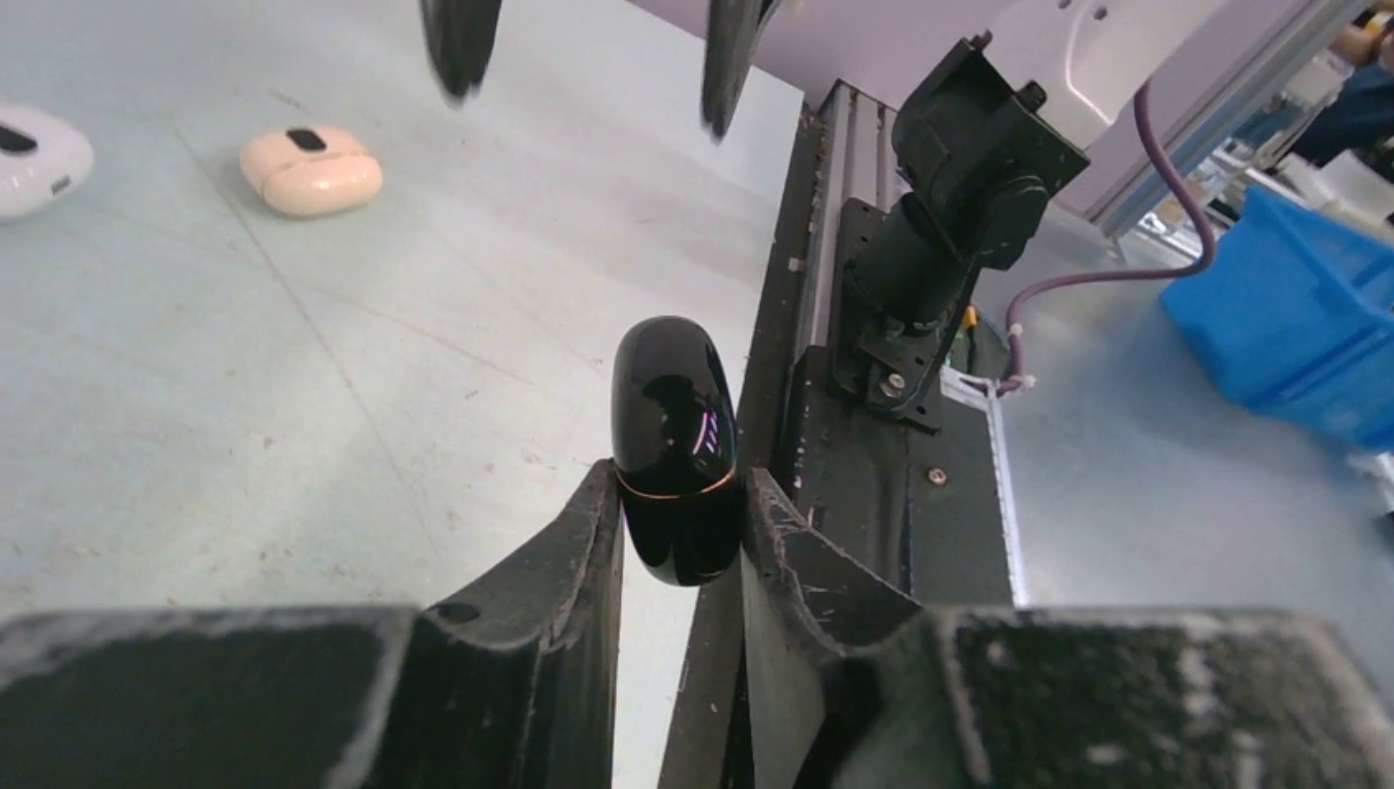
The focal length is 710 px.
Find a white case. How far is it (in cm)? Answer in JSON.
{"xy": [33, 156], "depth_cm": 25.7}
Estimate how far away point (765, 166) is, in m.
0.513
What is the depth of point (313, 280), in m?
0.298
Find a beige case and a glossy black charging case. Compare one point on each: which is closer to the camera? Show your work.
Beige case: pixel (309, 170), depth: about 30.5 cm
Glossy black charging case: pixel (674, 431), depth: about 12.4 cm
Depths: 12.4 < 30.5
Answer: glossy black charging case
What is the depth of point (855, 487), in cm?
34.4
